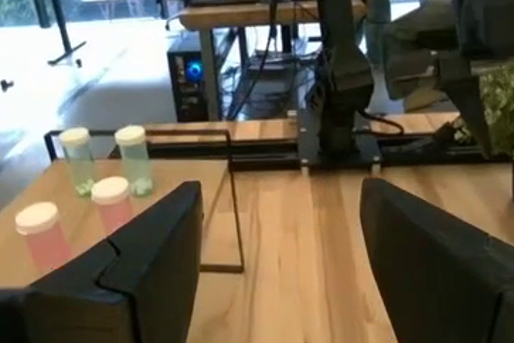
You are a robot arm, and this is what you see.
Prompt: How far past the fingertips, in the pointing direction, is the pink bottle at (37, 217)?
Options: 165 millimeters | 255 millimeters
Response: 165 millimeters

Prompt: hmm, the pink bottle at (37, 217)... left of my hand or right?
Options: right | left
Response: left

